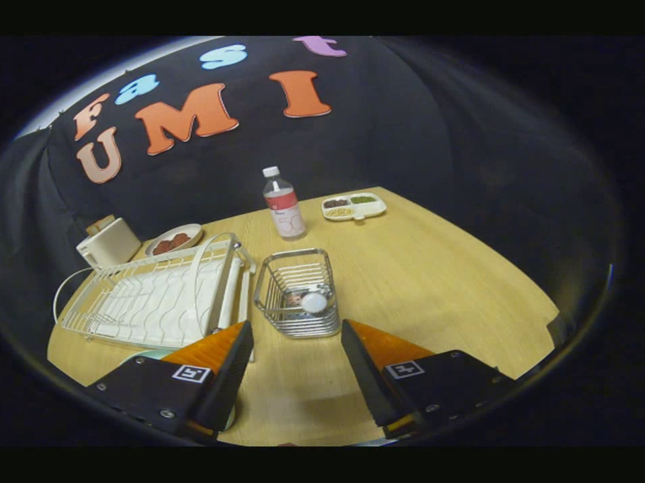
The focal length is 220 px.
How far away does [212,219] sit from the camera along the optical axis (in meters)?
0.68

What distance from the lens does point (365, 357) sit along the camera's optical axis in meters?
0.09

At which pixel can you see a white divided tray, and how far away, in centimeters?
[353,205], 54.0 centimeters

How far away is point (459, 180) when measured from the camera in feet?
2.33

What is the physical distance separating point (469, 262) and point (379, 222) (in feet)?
0.74

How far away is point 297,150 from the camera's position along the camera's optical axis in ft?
2.05

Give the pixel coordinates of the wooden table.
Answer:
(422, 288)

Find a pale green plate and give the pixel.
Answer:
[157, 353]

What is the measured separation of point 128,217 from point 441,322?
3.296 ft

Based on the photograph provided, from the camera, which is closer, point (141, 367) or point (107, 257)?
point (141, 367)

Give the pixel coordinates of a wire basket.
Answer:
(297,294)

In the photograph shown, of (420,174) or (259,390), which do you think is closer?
(259,390)

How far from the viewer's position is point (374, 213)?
506mm

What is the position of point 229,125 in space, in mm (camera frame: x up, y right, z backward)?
(418, -267, -544)

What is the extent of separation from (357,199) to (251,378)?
0.52m

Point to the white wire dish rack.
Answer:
(154, 299)

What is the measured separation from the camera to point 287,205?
421 mm

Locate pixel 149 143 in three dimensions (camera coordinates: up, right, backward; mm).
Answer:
(402, -562, -501)

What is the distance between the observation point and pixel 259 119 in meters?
0.56

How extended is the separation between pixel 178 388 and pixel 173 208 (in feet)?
2.55

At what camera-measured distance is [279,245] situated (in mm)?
458

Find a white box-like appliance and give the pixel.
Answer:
(108, 244)
